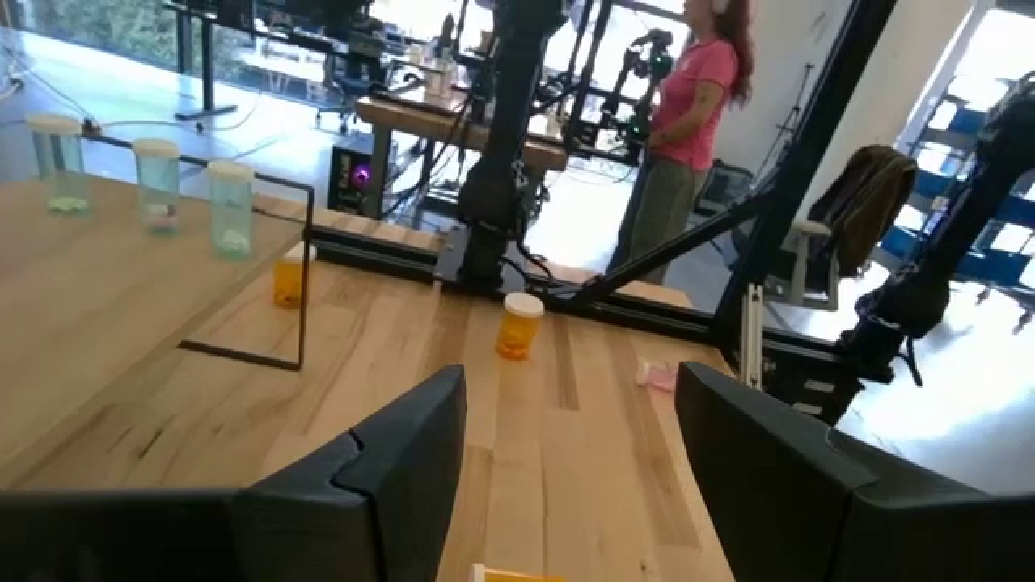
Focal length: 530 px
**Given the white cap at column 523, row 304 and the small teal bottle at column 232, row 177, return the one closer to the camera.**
small teal bottle

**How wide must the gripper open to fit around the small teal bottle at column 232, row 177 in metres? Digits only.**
0.025

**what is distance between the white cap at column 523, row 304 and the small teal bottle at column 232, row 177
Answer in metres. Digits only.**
0.335

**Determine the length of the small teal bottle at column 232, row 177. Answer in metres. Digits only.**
0.065

